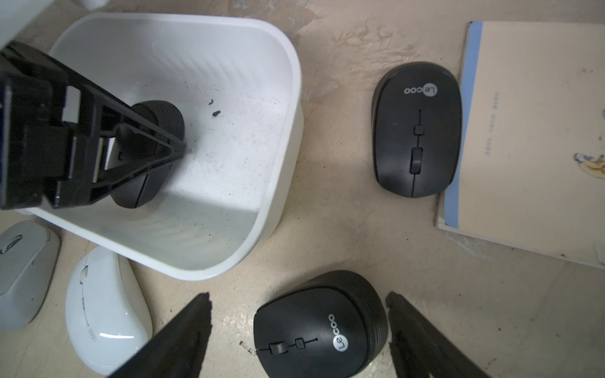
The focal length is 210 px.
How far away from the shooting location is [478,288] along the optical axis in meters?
0.147

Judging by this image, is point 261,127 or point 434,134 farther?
point 261,127

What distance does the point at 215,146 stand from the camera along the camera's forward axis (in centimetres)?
21.7

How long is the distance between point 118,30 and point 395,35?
0.249 m

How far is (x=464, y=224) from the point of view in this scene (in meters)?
0.147

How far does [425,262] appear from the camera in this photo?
0.158 metres

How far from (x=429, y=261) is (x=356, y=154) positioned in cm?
9.4

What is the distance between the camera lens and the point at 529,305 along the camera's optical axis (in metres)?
0.140

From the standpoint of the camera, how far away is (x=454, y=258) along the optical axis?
6.05 inches

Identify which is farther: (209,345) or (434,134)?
(209,345)

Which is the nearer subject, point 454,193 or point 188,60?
point 454,193

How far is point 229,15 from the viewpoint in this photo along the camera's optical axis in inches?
9.51

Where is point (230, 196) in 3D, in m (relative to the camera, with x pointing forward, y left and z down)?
(0.203, 0.065, 0.008)

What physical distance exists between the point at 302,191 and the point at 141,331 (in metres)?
0.181

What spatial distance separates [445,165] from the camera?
0.480 feet

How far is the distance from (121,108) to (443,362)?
206mm

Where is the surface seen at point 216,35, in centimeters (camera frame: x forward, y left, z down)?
(16.0, 6.3, -10.7)

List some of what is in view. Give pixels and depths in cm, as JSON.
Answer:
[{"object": "black mouse", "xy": [167, 121], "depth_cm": 19.1}]
